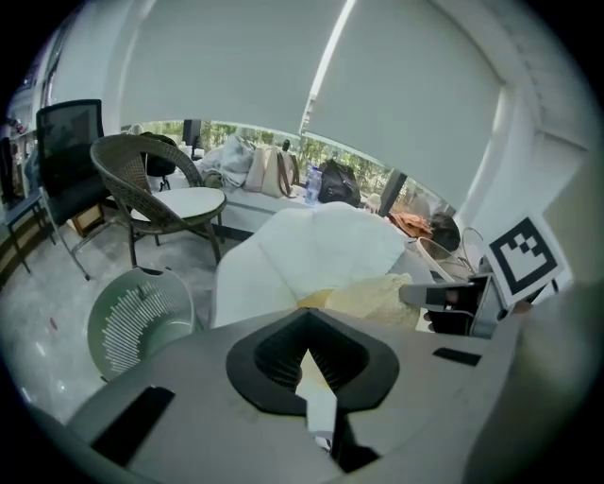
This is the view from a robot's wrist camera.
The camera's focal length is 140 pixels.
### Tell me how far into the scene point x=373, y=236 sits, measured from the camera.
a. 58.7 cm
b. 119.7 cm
a

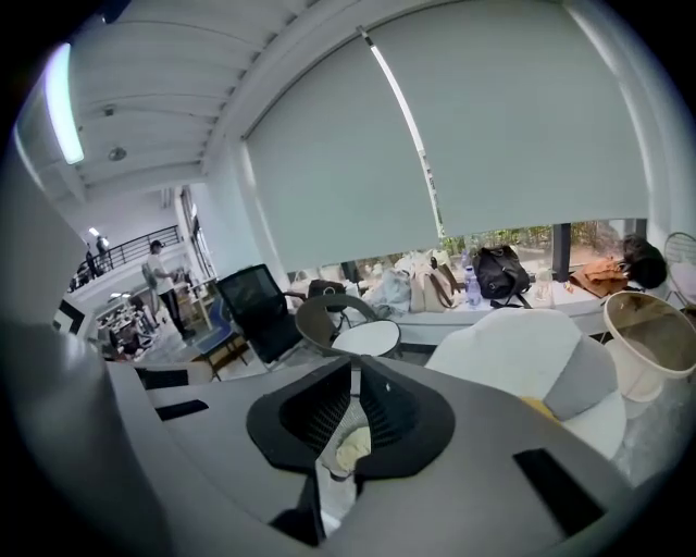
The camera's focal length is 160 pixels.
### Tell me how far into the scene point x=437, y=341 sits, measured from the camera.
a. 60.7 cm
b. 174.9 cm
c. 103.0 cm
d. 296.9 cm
c

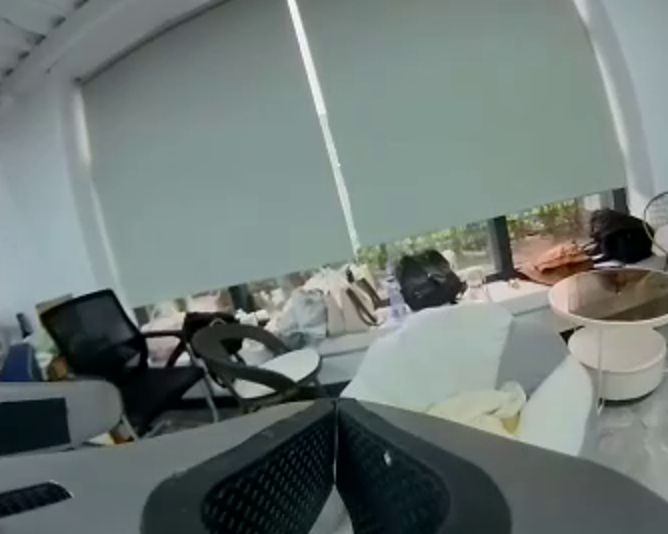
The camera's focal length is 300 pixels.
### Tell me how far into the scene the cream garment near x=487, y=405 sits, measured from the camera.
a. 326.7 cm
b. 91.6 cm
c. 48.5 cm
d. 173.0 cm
b

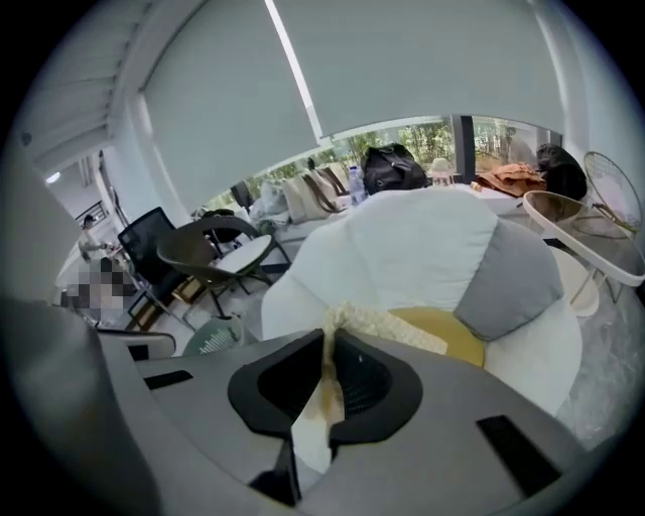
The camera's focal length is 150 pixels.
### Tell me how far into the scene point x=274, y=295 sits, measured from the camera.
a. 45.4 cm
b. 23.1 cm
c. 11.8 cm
a

